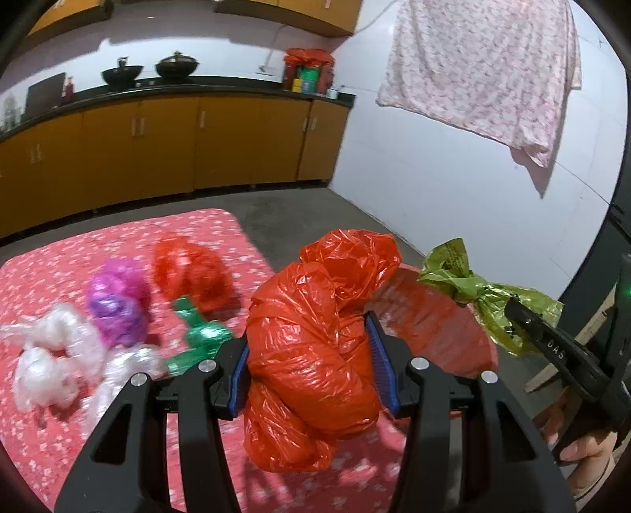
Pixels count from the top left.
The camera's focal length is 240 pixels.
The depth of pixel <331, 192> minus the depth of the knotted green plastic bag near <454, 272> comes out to 72.4 inches.
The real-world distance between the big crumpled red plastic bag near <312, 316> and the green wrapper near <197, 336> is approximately 5.7 inches.
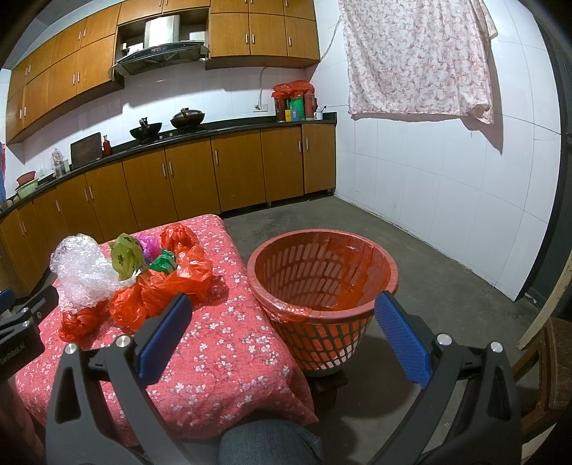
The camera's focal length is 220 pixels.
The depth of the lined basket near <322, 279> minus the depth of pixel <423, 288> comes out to -15.3 inches.
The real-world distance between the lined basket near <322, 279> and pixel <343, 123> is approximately 67.3 inches.
